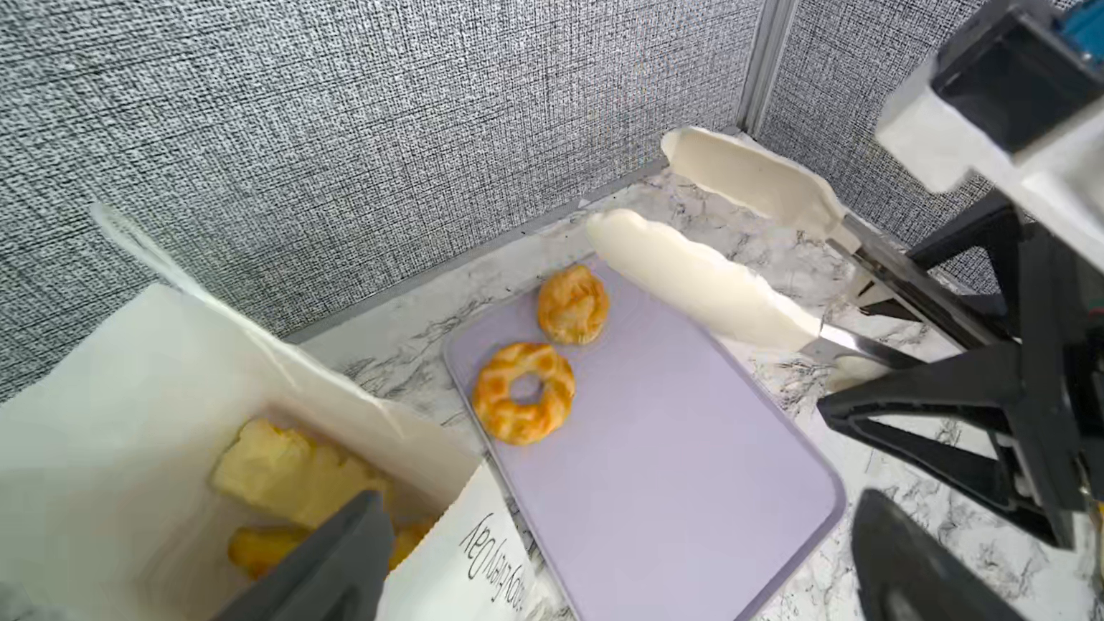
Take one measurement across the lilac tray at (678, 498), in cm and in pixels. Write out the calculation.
Physical size ≈ 26.9 cm
Edges: (553, 570), (738, 363)
Size in the image = √((738 - 553)² + (570 - 363)²) = 278 px
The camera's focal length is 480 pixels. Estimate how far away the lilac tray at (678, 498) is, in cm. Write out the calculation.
Distance from the camera = focal length · physical size / size in the image = 480 · 26.9 / 278 = 46.4 cm
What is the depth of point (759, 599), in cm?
40.4
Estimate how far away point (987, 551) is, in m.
0.442
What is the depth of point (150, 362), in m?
0.261
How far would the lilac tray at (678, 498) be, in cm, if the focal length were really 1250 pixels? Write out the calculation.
Distance from the camera = focal length · physical size / size in the image = 1250 · 26.9 / 278 = 121.0 cm
